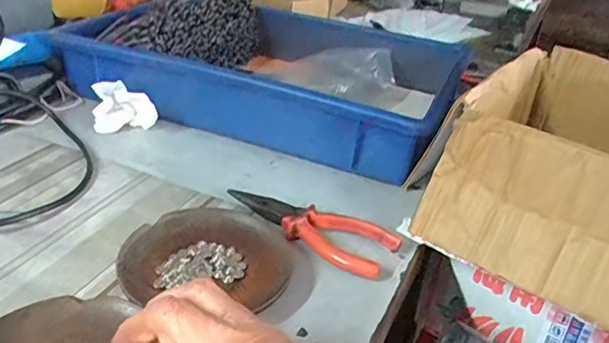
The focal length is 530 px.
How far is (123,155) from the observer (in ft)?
1.646

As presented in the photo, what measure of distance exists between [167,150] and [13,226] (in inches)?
6.37

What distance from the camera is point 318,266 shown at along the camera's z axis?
1.280 ft

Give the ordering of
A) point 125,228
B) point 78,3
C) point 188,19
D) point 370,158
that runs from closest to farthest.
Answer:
point 125,228, point 370,158, point 188,19, point 78,3

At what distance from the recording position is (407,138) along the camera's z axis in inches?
18.13

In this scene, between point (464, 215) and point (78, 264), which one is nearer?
point (78, 264)

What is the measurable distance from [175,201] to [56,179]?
0.104 m

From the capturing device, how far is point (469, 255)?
394 millimetres

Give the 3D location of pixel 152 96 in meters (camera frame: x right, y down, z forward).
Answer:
(-0.161, -0.079, 0.563)

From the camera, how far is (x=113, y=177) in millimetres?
467

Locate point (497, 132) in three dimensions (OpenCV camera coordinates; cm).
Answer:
(14.3, -2.9, 39.2)

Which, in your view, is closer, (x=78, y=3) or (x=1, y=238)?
(x=1, y=238)

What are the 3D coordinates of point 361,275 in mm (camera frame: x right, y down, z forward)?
(41, 75, 378)

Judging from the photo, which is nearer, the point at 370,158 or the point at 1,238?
the point at 1,238

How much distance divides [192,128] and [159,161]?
7.4cm

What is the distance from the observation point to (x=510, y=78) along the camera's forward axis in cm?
51.9

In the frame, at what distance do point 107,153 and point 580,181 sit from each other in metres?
0.401

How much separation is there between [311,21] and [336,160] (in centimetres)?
29.8

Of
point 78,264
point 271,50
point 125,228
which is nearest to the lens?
point 78,264

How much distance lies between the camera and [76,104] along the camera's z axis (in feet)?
1.916

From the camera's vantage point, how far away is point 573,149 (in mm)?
360

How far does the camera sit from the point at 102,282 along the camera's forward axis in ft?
1.148

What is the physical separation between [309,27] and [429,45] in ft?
0.544
